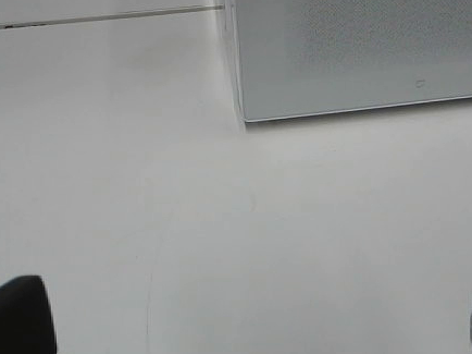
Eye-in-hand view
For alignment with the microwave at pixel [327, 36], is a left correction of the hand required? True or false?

False

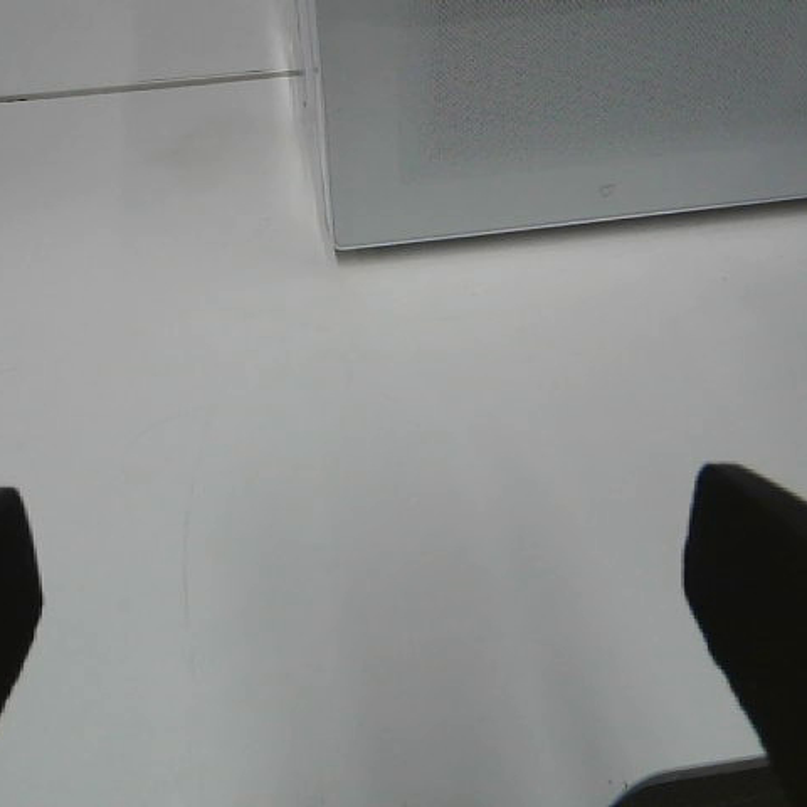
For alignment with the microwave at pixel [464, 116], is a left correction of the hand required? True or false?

False

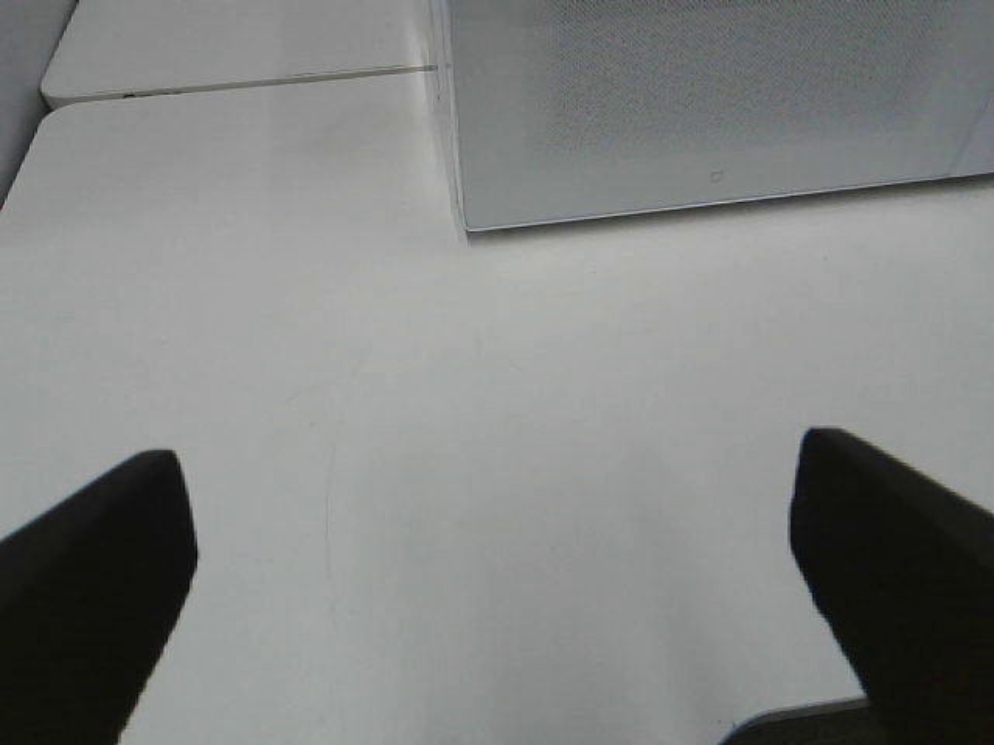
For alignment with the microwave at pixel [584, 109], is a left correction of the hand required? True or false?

False

